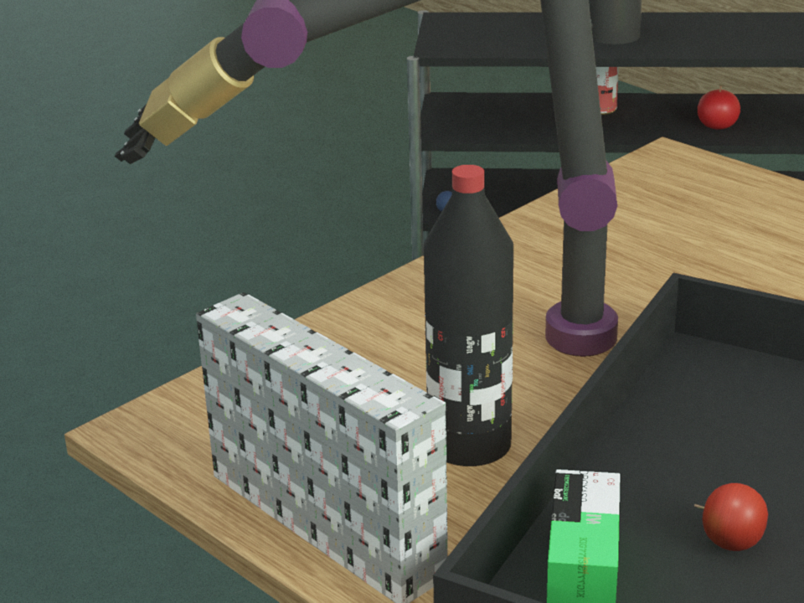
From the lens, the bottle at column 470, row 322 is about 1.39 metres away.
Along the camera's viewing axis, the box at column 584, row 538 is 1.26 metres out.
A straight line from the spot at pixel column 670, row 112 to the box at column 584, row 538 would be 1.45 metres long.
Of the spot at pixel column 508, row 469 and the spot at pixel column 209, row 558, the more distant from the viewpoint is the spot at pixel column 209, row 558.
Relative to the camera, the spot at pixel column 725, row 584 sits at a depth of 1.30 metres.
